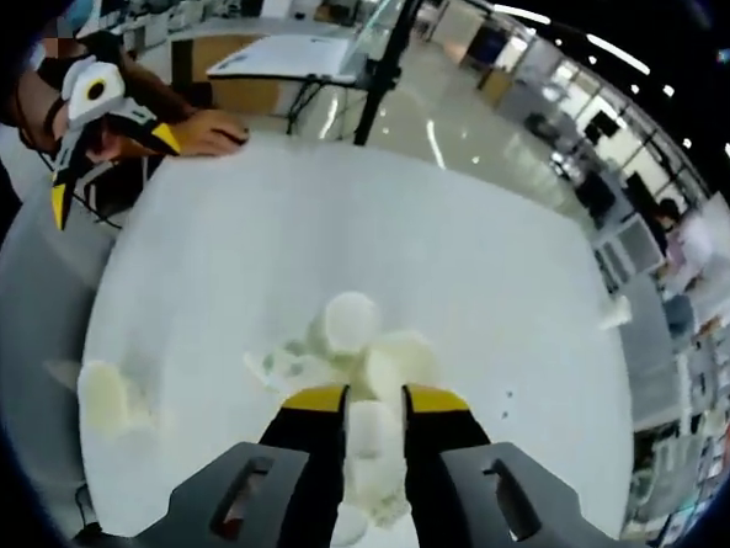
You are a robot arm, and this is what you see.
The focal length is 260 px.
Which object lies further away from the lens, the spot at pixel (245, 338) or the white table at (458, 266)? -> Farther: the white table at (458, 266)
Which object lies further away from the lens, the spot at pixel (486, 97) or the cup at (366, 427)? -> Farther: the spot at pixel (486, 97)
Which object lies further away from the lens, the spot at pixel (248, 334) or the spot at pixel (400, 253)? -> Farther: the spot at pixel (400, 253)
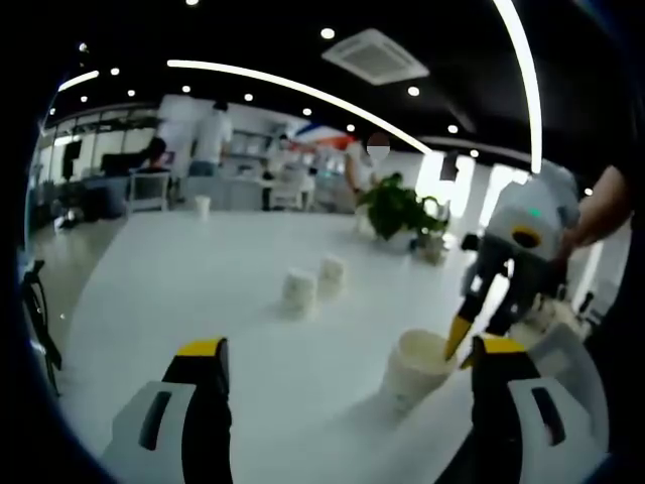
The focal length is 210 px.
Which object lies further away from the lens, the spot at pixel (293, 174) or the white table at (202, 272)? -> Farther: the spot at pixel (293, 174)
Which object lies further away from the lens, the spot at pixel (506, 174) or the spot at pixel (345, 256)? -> Farther: the spot at pixel (506, 174)
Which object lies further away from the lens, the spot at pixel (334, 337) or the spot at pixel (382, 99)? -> Farther: the spot at pixel (382, 99)
